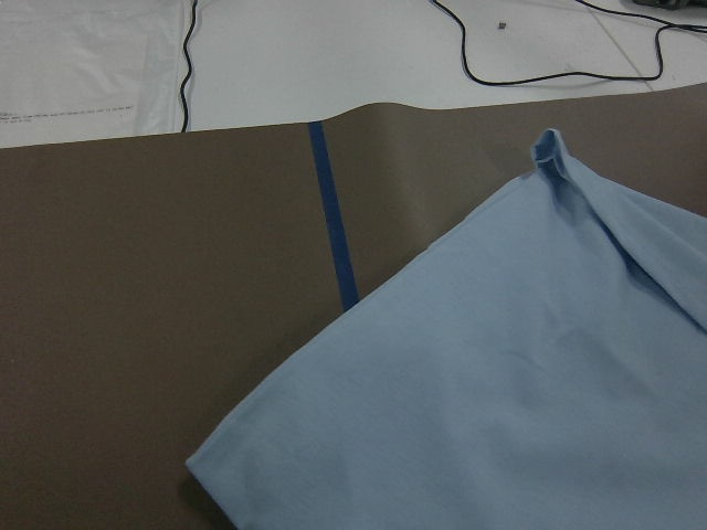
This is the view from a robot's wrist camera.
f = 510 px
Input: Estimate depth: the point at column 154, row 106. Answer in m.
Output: It's roughly 0.541 m from the lens.
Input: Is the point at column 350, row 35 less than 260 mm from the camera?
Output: no
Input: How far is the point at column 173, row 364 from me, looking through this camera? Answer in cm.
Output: I'd estimate 27.2 cm.
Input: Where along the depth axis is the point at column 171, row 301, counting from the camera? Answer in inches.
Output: Around 11.6 in.
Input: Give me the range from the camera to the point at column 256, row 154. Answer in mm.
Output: Approximately 362 mm.
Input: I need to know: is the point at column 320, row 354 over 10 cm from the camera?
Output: yes
